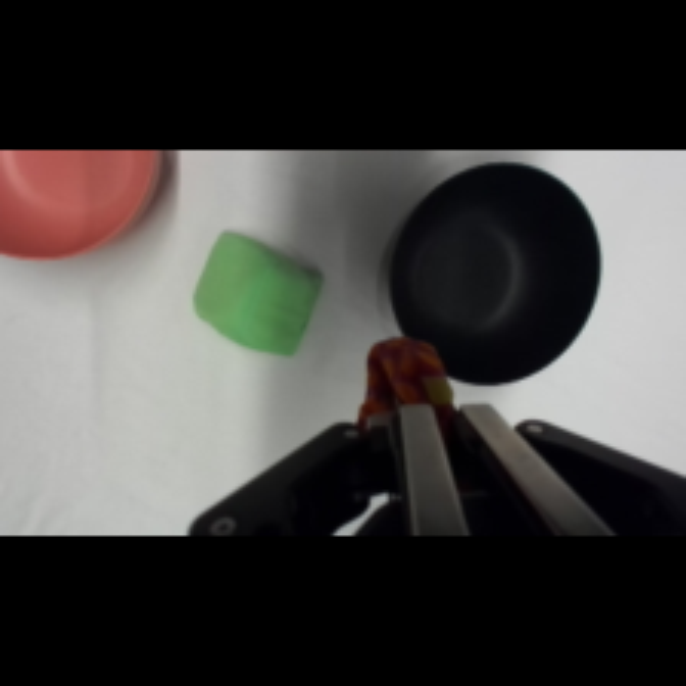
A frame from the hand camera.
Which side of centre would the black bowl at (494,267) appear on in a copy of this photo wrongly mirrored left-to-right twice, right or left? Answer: right
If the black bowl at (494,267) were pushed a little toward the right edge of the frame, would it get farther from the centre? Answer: yes
